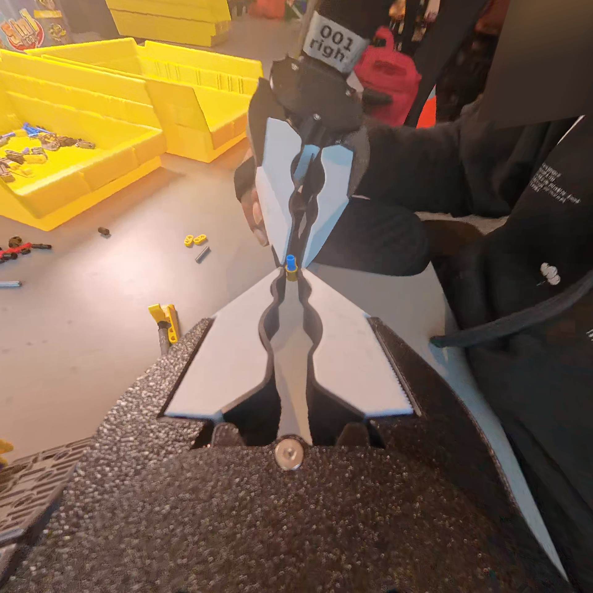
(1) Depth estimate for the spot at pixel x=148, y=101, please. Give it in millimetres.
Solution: 329 mm, roughly.
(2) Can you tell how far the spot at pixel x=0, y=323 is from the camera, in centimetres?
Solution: About 20.5 cm from the camera.
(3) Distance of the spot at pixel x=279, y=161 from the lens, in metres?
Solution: Somewhere near 0.161 m.
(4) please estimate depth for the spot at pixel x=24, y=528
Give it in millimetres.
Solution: The depth is 84 mm.
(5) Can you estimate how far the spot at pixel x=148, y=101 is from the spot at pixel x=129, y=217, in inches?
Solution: 6.4 in or so.
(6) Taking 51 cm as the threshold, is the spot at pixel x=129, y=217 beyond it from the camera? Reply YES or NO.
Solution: NO.
